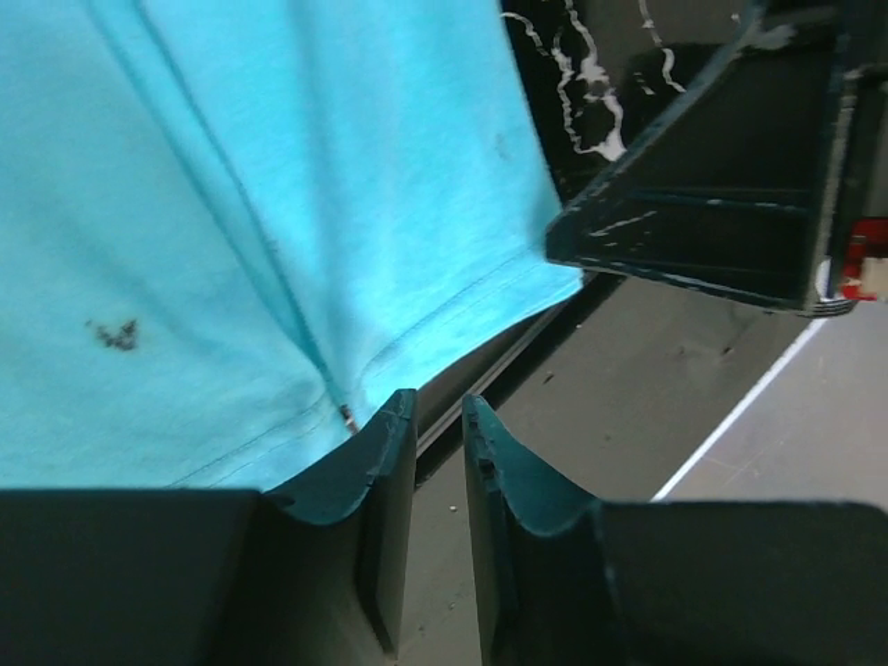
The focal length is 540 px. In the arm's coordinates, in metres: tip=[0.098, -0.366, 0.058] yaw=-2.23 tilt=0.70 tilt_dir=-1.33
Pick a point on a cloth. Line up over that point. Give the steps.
Cloth: pixel (275, 207)
Where the gripper would land: (390, 364)
Offset right in the image: about -0.032 m
Offset up in the image: about 0.051 m
Image right, in the arm's axes = (cos(yaw), sin(yaw)) = (cos(-2.23), sin(-2.23)) = (-0.612, -0.790)
Image up, in the arm's axes = (-sin(yaw), cos(yaw)) = (0.790, -0.612)
Move = offset right * image right + offset up * image up = -0.032 * (-0.612, -0.790) + 0.051 * (0.790, -0.612) = (0.060, -0.006) m
Target = tip + move = (0.098, -0.366) + (0.060, -0.006) = (0.158, -0.372) m
Length of the move = sqrt(0.060^2 + (-0.006)^2) = 0.060 m
Lined up before the move (within 0.02 m)? 0.060 >= 0.02, so no
